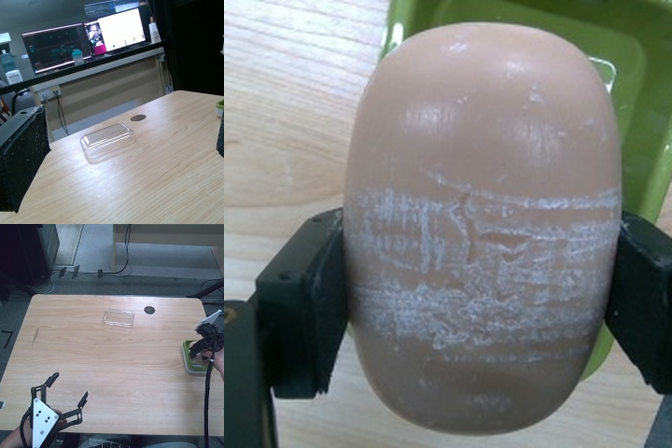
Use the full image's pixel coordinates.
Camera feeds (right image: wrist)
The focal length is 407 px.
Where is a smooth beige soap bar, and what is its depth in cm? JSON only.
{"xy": [484, 224], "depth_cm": 7.0}
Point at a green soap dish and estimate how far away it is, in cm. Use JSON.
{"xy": [652, 85], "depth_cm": 13.1}
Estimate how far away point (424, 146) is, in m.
0.067
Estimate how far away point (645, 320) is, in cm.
7.5
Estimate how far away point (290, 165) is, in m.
0.154
